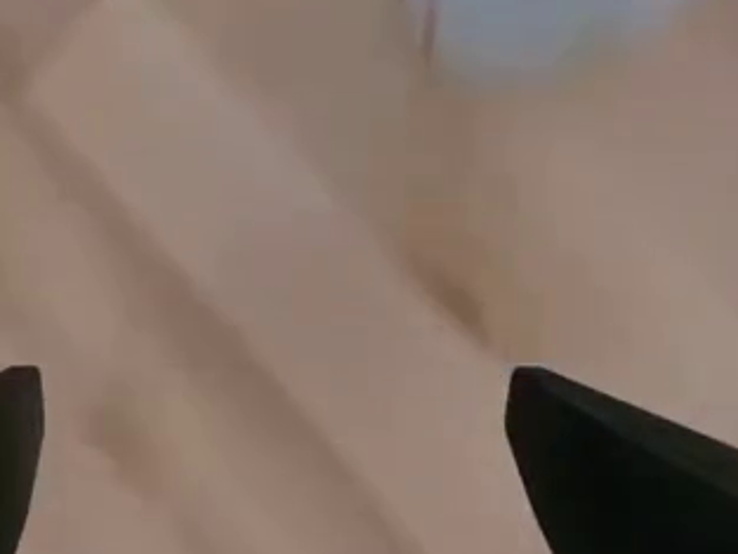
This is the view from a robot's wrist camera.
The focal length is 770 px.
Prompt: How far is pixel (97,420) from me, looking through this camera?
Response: 7.8 inches

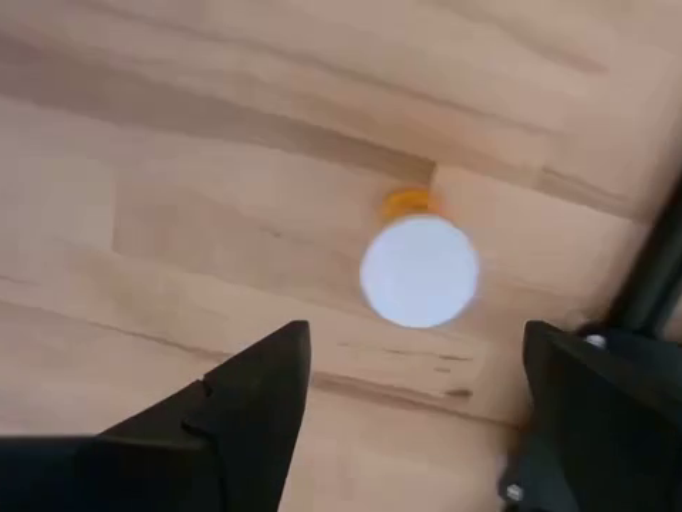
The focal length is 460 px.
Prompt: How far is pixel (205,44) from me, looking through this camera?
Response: 8.5 inches

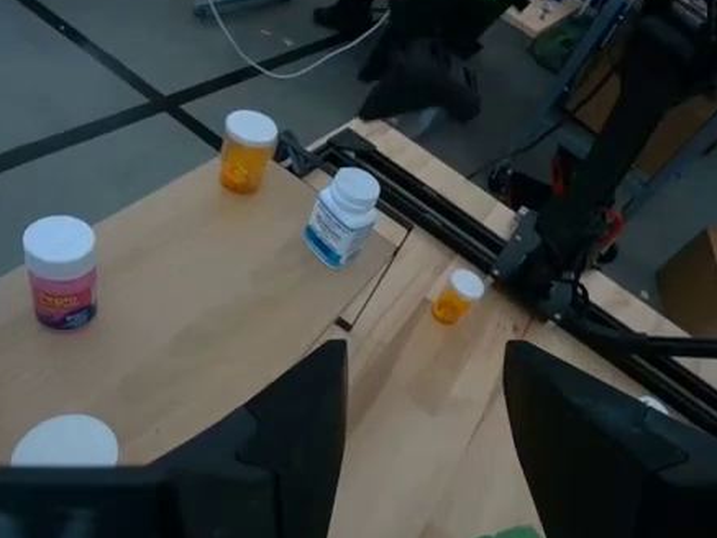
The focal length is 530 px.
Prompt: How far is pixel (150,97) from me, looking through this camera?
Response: 82.8 inches

